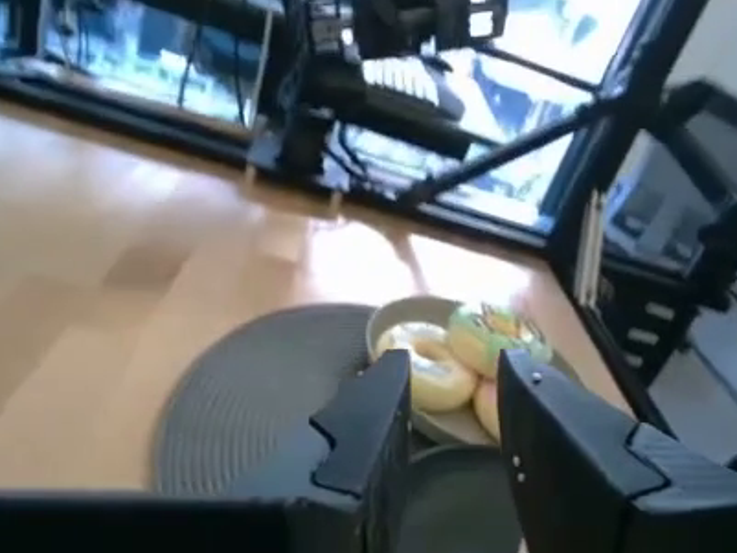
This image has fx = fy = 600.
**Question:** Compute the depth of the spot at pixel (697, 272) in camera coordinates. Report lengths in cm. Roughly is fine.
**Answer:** The camera is 80 centimetres from the spot at pixel (697, 272).

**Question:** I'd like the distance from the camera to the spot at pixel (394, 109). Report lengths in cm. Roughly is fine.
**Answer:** Looks like 105 centimetres.

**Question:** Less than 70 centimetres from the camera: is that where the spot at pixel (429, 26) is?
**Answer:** Yes

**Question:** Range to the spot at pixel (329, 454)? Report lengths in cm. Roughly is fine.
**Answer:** It's roughly 7 centimetres from the lens.

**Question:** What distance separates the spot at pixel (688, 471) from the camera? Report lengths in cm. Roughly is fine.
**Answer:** 6 centimetres, roughly.

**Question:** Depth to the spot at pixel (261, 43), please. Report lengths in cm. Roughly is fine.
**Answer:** Somewhere near 104 centimetres.

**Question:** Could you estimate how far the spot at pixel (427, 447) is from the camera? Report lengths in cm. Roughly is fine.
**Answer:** It's about 41 centimetres away.

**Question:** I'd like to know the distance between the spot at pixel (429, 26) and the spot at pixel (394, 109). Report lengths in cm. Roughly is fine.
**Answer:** Looks like 54 centimetres.

